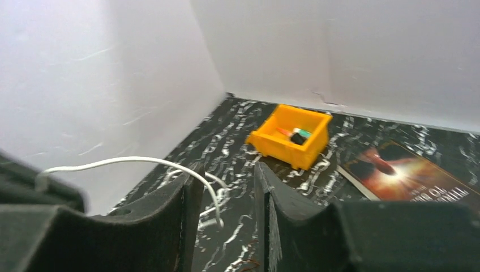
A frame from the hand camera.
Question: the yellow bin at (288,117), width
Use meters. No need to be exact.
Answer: 0.17 meters.

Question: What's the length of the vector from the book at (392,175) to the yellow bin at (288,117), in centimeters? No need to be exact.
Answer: 26 centimeters.

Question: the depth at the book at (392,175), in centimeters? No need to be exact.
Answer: 47 centimeters.

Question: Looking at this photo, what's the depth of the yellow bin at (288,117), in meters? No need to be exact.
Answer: 0.63 meters.

